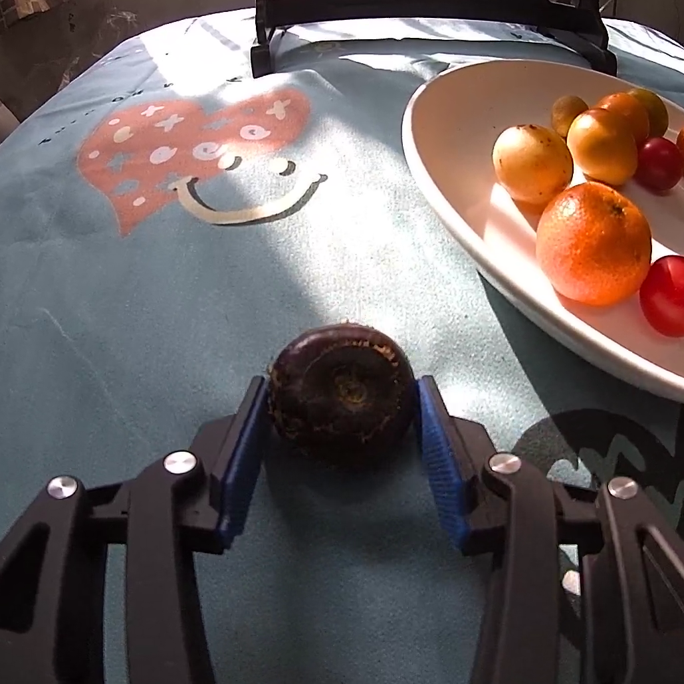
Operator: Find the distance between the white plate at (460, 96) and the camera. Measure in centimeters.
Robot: about 21.2 centimeters
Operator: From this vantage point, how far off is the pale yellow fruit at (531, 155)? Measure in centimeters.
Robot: about 15.1 centimeters
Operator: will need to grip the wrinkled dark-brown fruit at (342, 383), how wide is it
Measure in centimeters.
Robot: about 4.1 centimeters
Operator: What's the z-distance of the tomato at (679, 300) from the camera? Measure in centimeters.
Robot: about 10.7 centimeters
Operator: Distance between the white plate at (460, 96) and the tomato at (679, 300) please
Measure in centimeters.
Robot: about 16.2 centimeters
